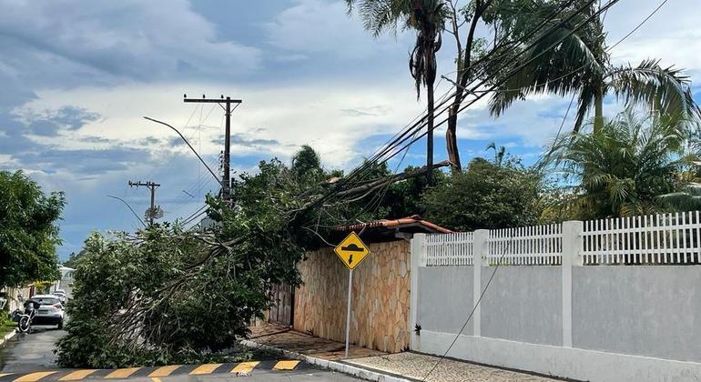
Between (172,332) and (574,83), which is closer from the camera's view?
(172,332)

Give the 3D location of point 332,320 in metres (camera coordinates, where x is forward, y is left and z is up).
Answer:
(19.83, 0.53, -3.84)

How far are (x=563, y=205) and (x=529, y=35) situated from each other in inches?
236

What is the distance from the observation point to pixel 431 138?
78.5 ft

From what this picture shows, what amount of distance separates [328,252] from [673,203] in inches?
405

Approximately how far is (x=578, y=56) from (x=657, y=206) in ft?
29.3

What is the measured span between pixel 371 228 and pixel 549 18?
6632 mm

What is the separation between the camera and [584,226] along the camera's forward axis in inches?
453

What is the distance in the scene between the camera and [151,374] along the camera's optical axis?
13.7 meters

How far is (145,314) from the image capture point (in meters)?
16.0

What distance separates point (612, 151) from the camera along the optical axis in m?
15.8

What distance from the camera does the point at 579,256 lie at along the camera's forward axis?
1099 cm

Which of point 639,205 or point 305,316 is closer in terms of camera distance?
point 639,205

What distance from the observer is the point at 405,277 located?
15.9 meters

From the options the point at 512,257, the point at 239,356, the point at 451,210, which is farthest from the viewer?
the point at 451,210

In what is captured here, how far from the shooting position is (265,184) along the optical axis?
19.6 metres

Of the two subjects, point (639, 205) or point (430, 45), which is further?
point (430, 45)

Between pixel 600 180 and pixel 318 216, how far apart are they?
7.31 m

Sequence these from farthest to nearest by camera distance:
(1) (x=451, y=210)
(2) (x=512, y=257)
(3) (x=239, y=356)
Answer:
(1) (x=451, y=210)
(3) (x=239, y=356)
(2) (x=512, y=257)

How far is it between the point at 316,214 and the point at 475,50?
15258 mm

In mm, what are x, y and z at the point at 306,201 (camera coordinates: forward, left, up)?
(18547, 1223, -290)

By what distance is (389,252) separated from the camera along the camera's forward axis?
16781 mm

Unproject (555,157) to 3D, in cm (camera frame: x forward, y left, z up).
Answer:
(1667, -511, 83)
